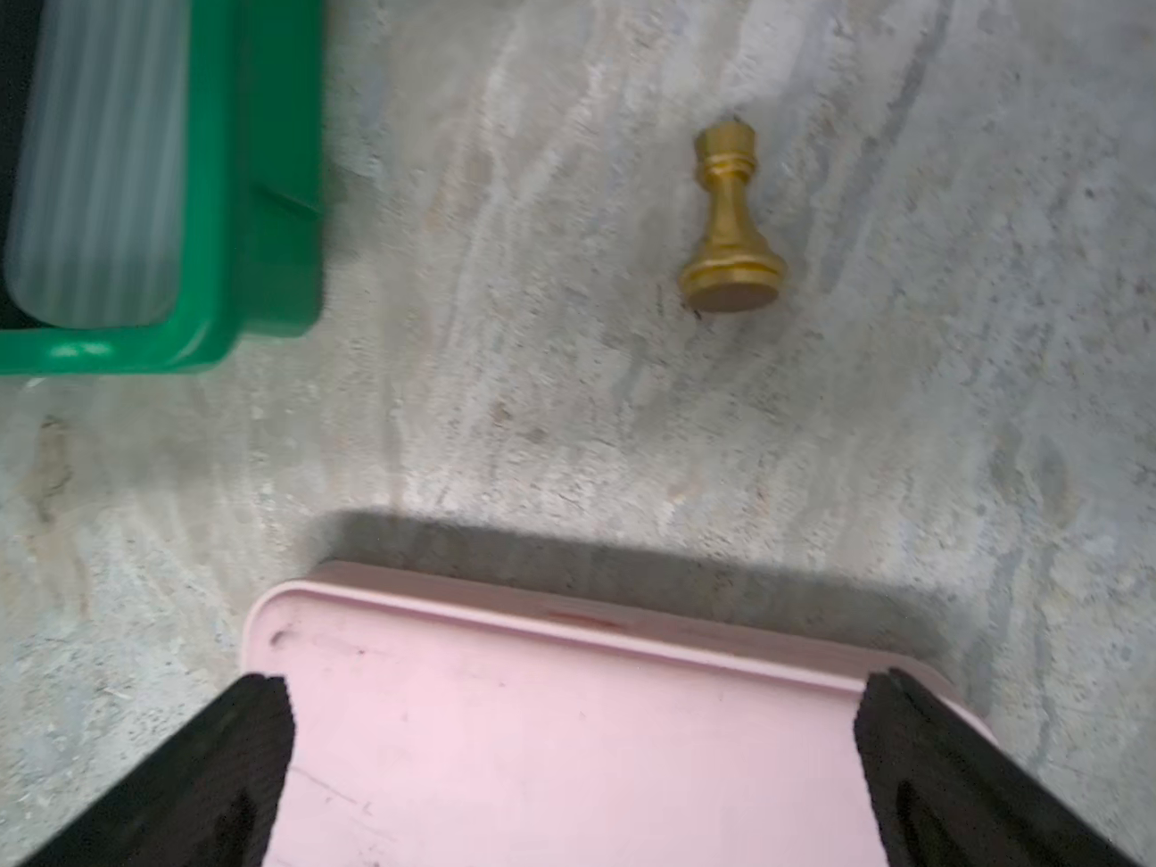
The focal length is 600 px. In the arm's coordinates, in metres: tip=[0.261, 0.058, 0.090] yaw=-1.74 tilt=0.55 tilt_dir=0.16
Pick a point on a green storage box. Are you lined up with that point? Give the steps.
Green storage box: pixel (247, 114)
Going straight down, the gripper lands at: (619, 564)
Error right in the image ≈ -0.090 m
Error up in the image ≈ 0.112 m
Image right, in the arm's axes = (cos(yaw), sin(yaw)) = (cos(-1.74), sin(-1.74)) = (-0.168, -0.986)
Image up, in the arm's axes = (-sin(yaw), cos(yaw)) = (0.986, -0.168)
Move = error right · image right + error up · image up = -0.090 · (-0.168, -0.986) + 0.112 · (0.986, -0.168) = (0.126, 0.070) m
New position = tip + move = (0.261, 0.058) + (0.126, 0.070) = (0.387, 0.128) m
Distance to move = √(0.126² + 0.070²) = 0.144 m
Lined up (within 0.02 m)? 0.144 ≥ 0.02, so no
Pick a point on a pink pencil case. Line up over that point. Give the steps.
Pink pencil case: pixel (573, 761)
Going straight down, the gripper lands at: (619, 564)
Error right in the image ≈ -0.014 m
Error up in the image ≈ -0.055 m
Image right, in the arm's axes = (cos(yaw), sin(yaw)) = (cos(-1.74), sin(-1.74)) = (-0.168, -0.986)
Image up, in the arm's axes = (-sin(yaw), cos(yaw)) = (0.986, -0.168)
Move = error right · image right + error up · image up = -0.014 · (-0.168, -0.986) + (-0.055) · (0.986, -0.168) = (-0.052, 0.023) m
New position = tip + move = (0.261, 0.058) + (-0.052, 0.023) = (0.209, 0.081) m
Distance to move = √((-0.052)² + 0.023²) = 0.057 m
Lined up before moving (within 0.02 m)? 0.057 ≥ 0.02, so no
